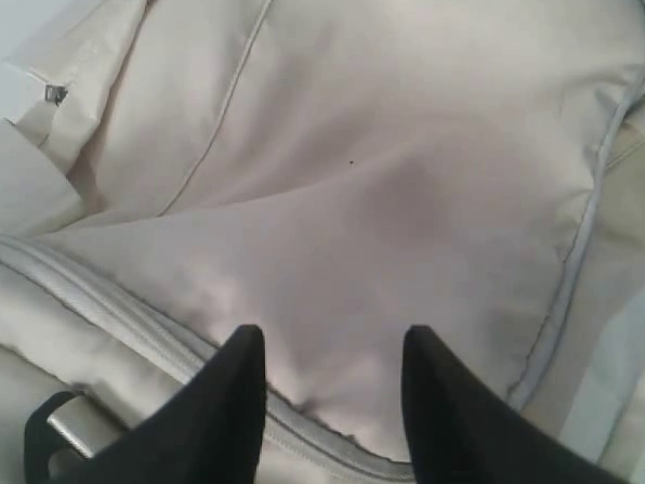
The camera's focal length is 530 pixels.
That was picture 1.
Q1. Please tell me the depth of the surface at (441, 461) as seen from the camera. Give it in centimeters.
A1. 8.8

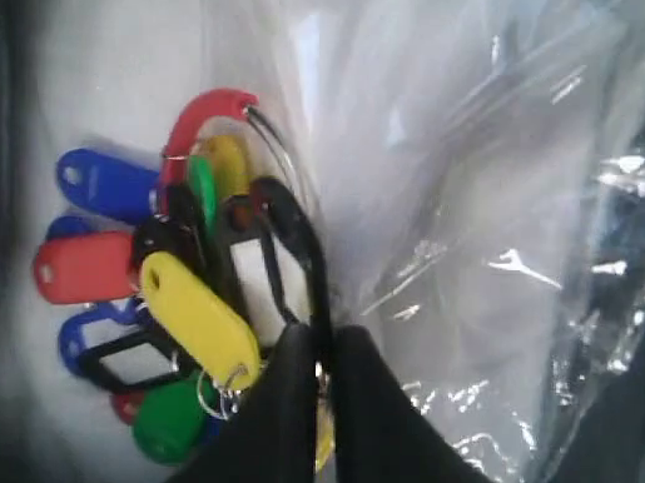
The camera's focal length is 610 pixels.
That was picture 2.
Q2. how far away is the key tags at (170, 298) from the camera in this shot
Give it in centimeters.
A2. 15.4

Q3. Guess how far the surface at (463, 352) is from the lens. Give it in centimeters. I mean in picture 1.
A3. 24.5

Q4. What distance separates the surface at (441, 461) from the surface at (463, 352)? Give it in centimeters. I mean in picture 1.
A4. 16.4

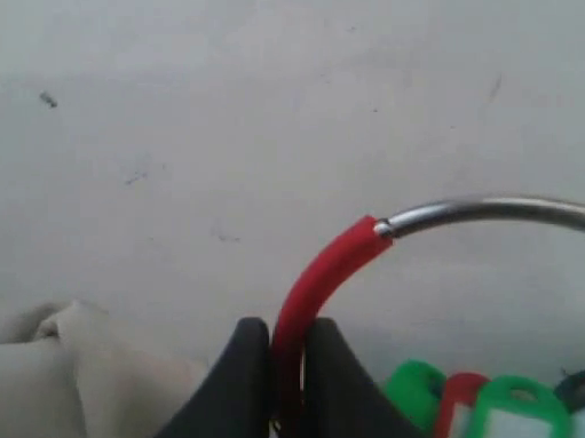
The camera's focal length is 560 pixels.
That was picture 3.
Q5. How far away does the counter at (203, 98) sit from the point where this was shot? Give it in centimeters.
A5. 18.9

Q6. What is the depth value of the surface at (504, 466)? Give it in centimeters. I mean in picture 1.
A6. 6.8

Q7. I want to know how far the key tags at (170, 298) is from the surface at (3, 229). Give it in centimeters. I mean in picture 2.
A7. 9.4

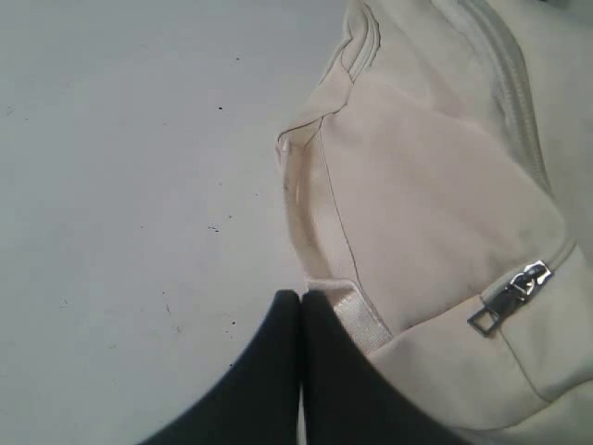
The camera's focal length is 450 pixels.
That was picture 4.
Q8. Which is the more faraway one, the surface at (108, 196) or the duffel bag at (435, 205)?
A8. surface at (108, 196)

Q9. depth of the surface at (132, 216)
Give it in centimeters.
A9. 32.5

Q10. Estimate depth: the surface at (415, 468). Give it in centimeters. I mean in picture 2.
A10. 7.3

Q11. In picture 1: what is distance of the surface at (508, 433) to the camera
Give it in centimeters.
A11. 7.7

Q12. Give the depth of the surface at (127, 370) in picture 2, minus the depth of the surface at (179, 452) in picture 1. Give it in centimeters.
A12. 11.6

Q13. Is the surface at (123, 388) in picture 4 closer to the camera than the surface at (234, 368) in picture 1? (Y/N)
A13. N

